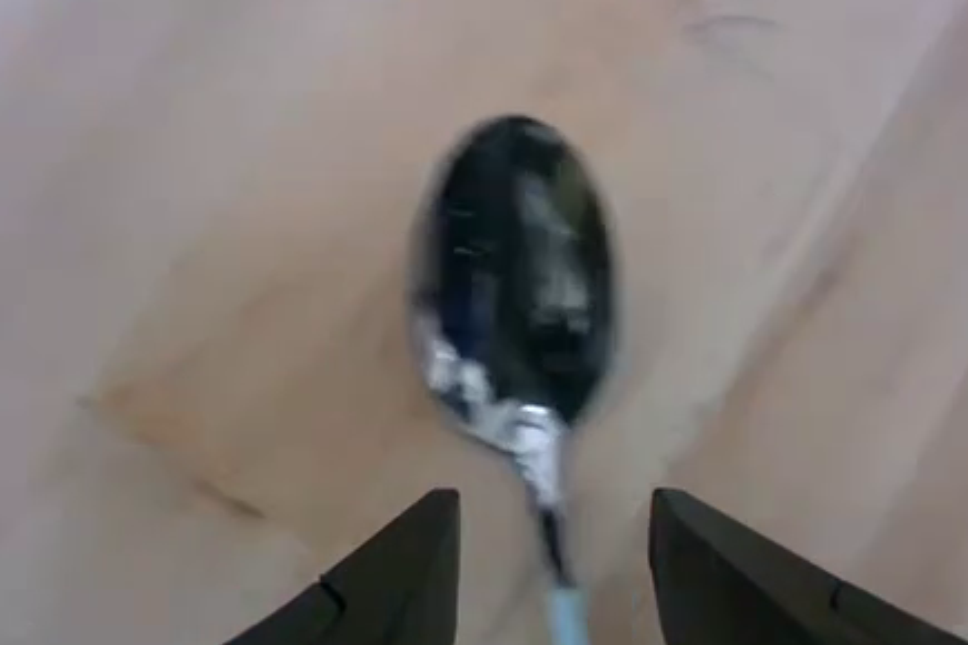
Question: How far from the tips of my gripper is the metal spoon at (512, 276)?
Answer: 37 mm

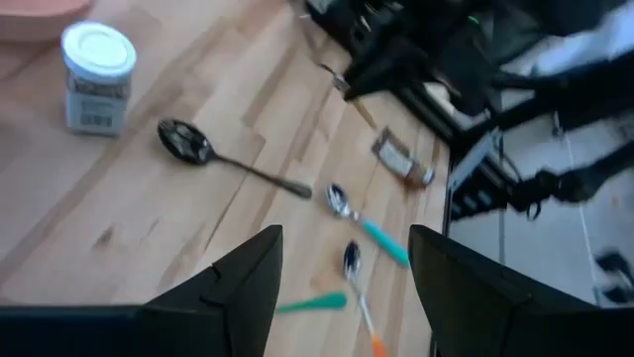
Question: How far from the tips of my gripper is the small jar at (97, 50)?
Answer: 239 mm

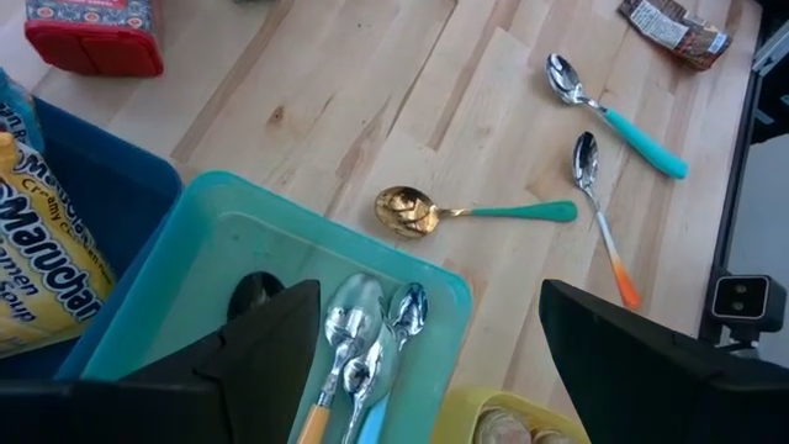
Question: How far from the tips of my gripper is the spoon at (562, 75)?
Answer: 354 mm

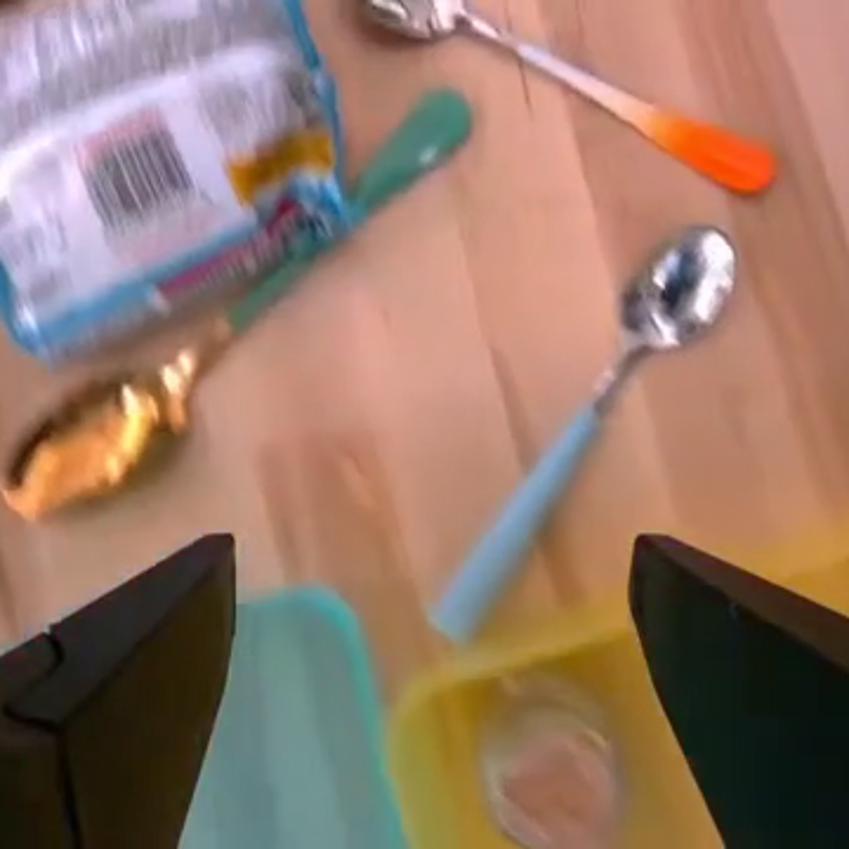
Question: How far from the tips of my gripper is the pale blue handle at (501, 550)?
Answer: 151 mm

